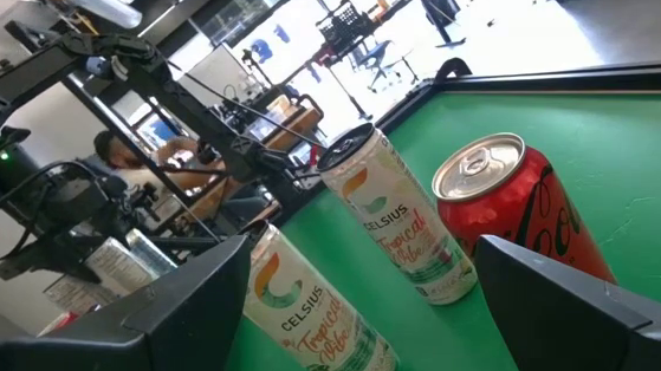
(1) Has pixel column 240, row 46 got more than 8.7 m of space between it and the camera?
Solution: no
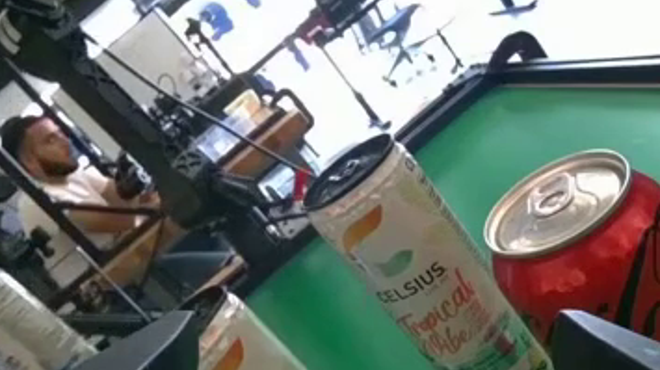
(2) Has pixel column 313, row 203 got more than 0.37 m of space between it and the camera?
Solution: no
